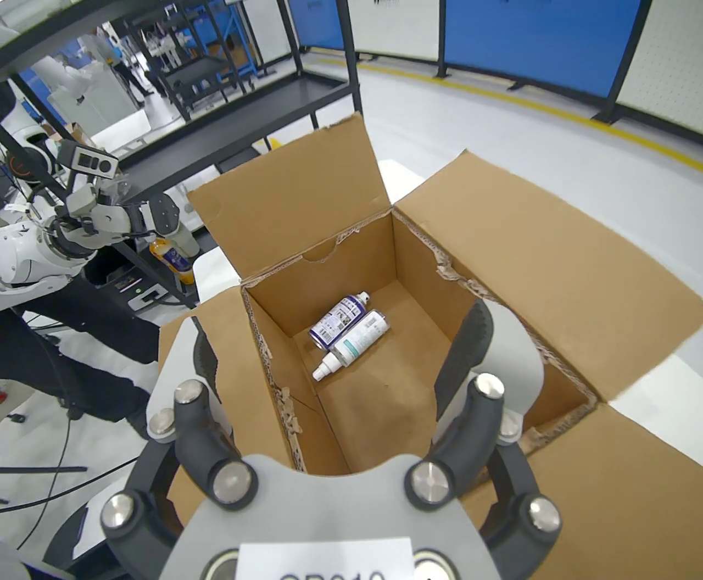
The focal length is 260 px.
| the dark blue spray can near (338,321) distance from lens (centimeters) | 40.6 |
| the white spray bottle near (353,342) distance from lens (centimeters) | 38.6 |
| the point at (572,293) distance from lens (centimeters) | 22.5 |
| the point at (403,388) distance from lens (centimeters) | 36.6 |
| the point at (602,457) distance from lens (centimeters) | 15.8 |
| the point at (591,449) distance from lens (centimeters) | 16.4 |
| the point at (517,222) depth (from camera) (centimeters) | 27.9 |
| more distant of the point at (472,79) / the point at (241,247) | point at (472,79) |
